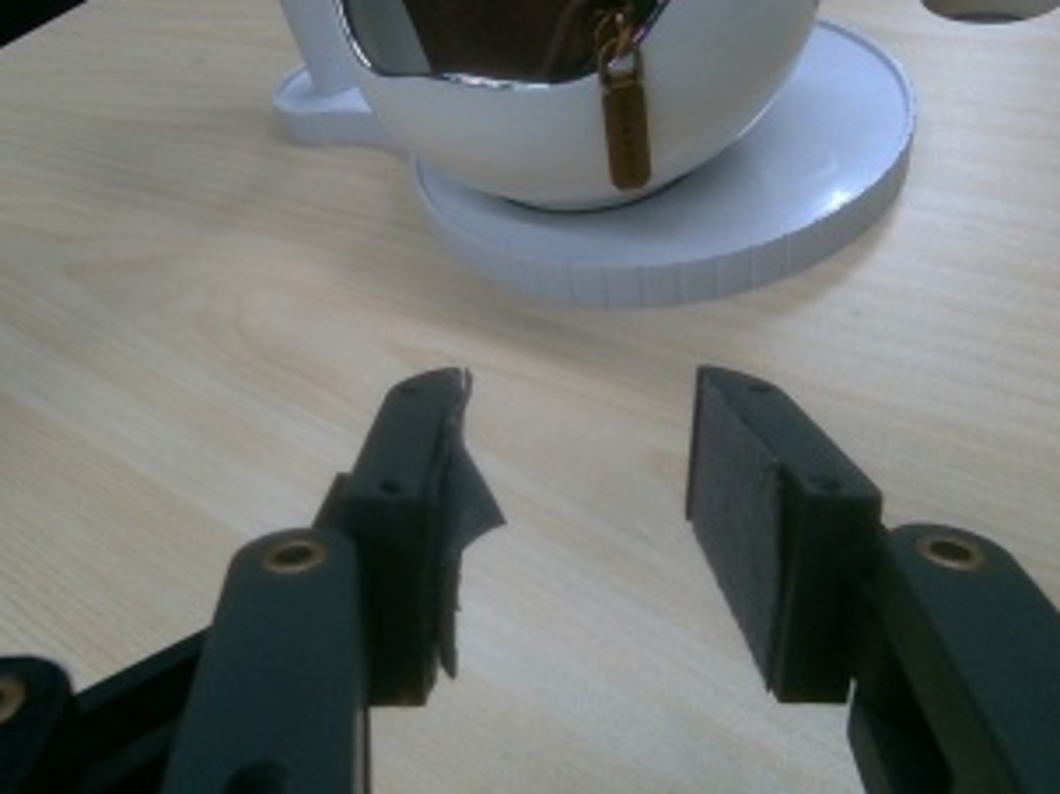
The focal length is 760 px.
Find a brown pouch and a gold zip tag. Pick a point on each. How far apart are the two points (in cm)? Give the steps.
Brown pouch: pixel (502, 12), depth ≈ 17.8 cm
Gold zip tag: pixel (620, 68), depth ≈ 16.6 cm
Gap in the image plane ≈ 3.2 cm
Depth gap = 17.8 - 16.6 = 1.2 cm
Total distance = sqrt(gap in the image plane^2 + depth gap^2) = sqrt(3.2^2 + 1.2^2) = 3.4 cm
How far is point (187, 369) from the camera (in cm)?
24.3
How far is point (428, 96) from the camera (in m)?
0.187
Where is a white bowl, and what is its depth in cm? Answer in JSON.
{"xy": [502, 134], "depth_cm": 18.6}
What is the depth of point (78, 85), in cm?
42.5
